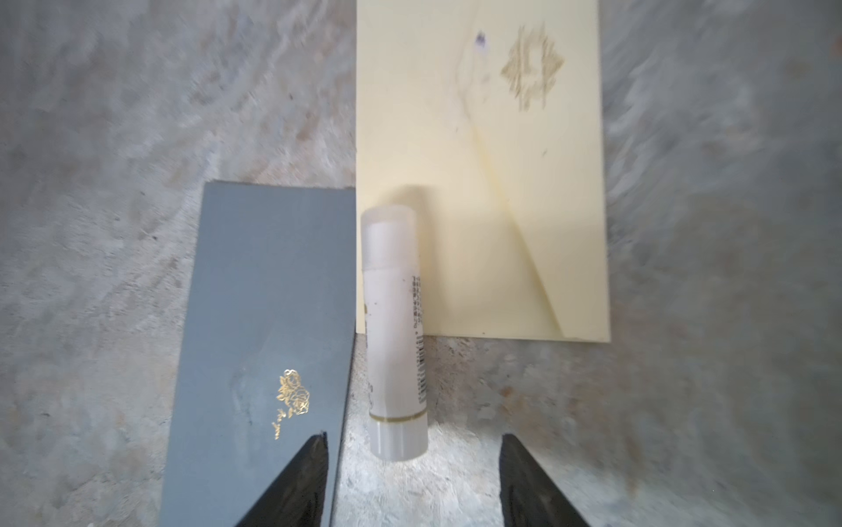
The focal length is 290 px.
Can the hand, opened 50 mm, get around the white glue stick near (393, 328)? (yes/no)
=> Yes
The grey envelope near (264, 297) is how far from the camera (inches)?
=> The depth is 7 in.
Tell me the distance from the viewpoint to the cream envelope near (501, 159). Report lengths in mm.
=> 131 mm from the camera.
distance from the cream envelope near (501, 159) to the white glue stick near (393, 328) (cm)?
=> 8 cm
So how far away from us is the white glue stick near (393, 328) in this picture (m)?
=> The depth is 0.13 m.
